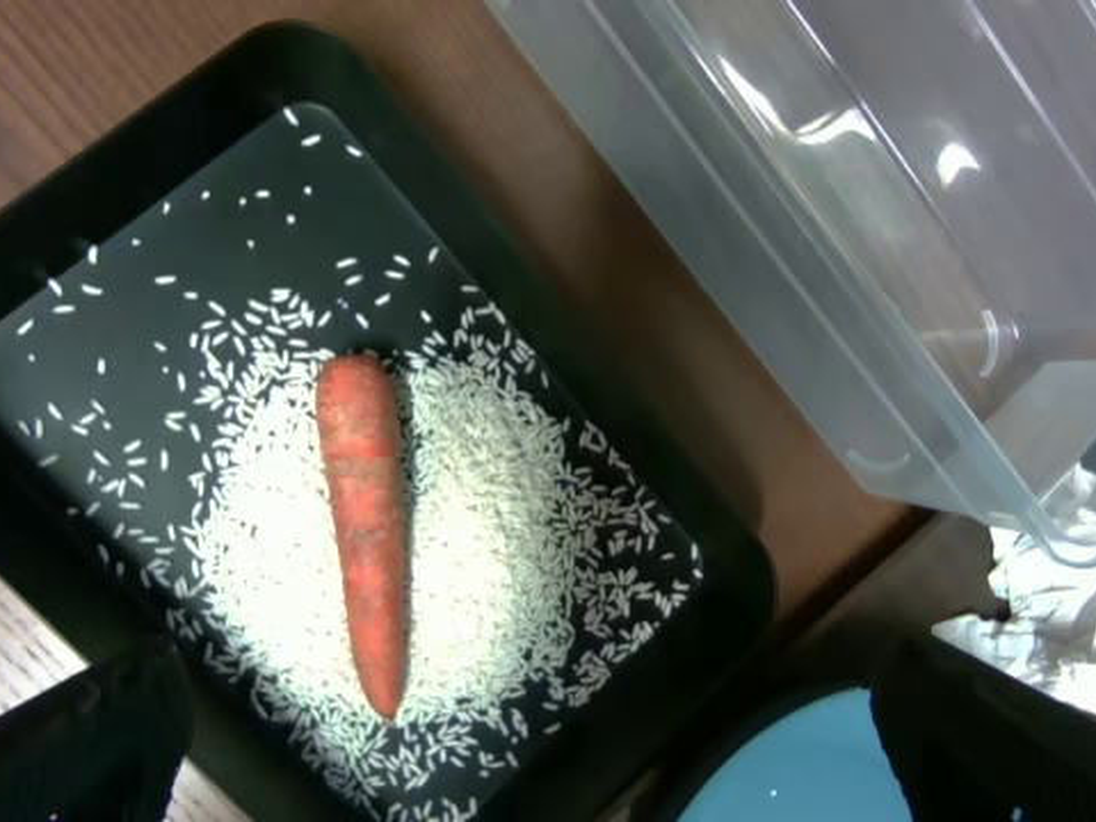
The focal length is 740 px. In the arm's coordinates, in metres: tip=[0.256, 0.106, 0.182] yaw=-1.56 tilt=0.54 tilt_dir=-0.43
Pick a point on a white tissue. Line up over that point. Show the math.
White tissue: pixel (1085, 624)
Spot straight below the gripper: (399, 517)
Gap right in the picture ≈ 0.310 m
Gap up in the picture ≈ -0.053 m
Picture right, in the arm's axes = (cos(yaw), sin(yaw)) = (cos(-1.56), sin(-1.56)) = (0.011, -1.000)
Picture up, in the arm's axes = (-sin(yaw), cos(yaw)) = (1.000, 0.011)
Move = gap right × picture right + gap up × picture up = 0.310 × (0.011, -1.000) + (-0.053) × (1.000, 0.011) = (-0.050, -0.311) m
New position = tip + move = (0.256, 0.106) + (-0.050, -0.311) = (0.206, -0.205) m
Length of the move = √((-0.050)² + (-0.311)²) = 0.315 m
Lined up to begin with (within 0.02 m)? 0.315 ≥ 0.02, so no
